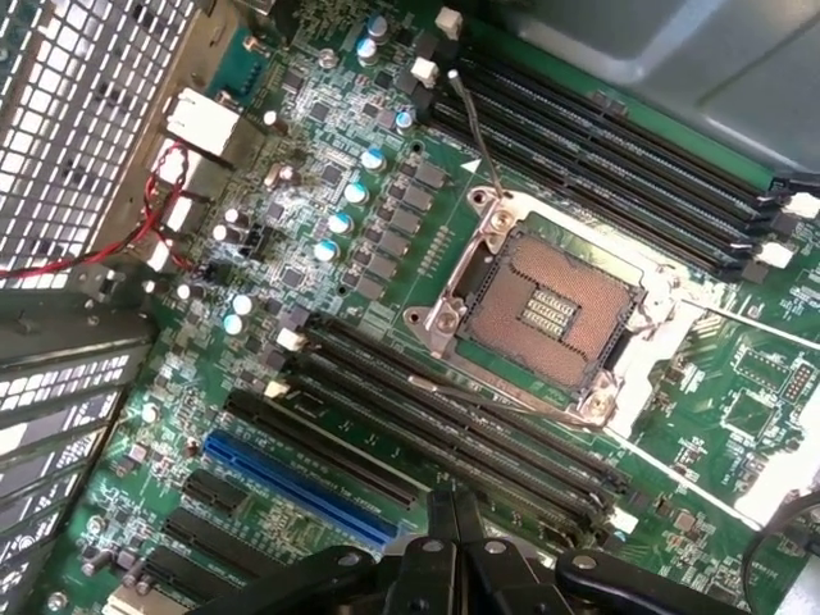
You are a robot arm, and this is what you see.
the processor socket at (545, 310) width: 6.0 centimeters
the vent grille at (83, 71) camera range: 14.5 centimeters
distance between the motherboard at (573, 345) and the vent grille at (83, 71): 19.2 centimeters
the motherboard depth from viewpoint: 20.7 centimeters
